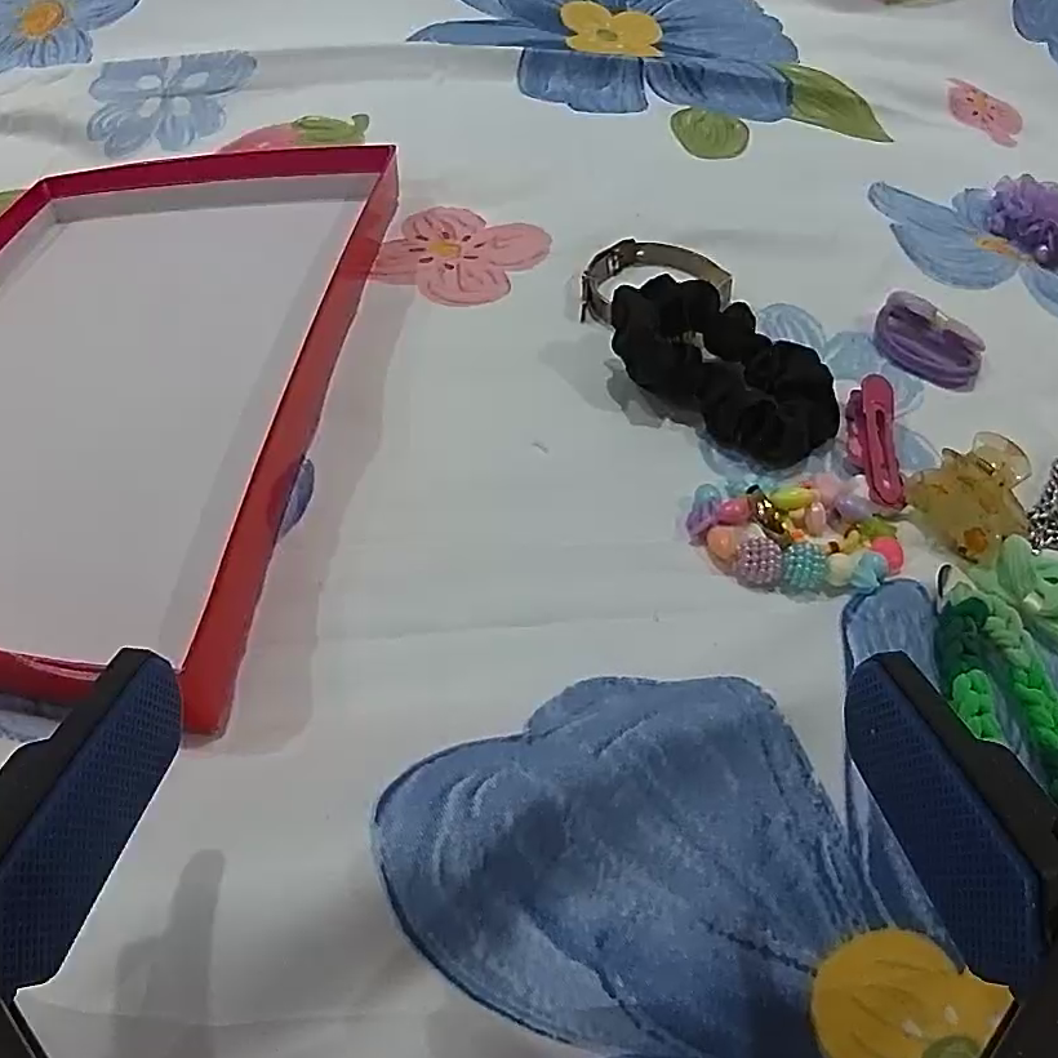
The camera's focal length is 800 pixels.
What depth does the camera see the black scrunchie at? Use a full sentence. Answer: From the lens, the black scrunchie is about 256 millimeters away.
What's the depth to the flowered sheet located at (525, 924)? Use a full sentence. Answer: The camera is separated from the flowered sheet located at (525, 924) by 143 millimeters.
Check the length of the black scrunchie. Use a full sentence. Answer: End to end, the black scrunchie spans about 91 millimeters.
Where along the depth axis is the red-rimmed box, counting from the camera? Use a full sentence. Answer: From the lens, the red-rimmed box is about 252 millimeters away.
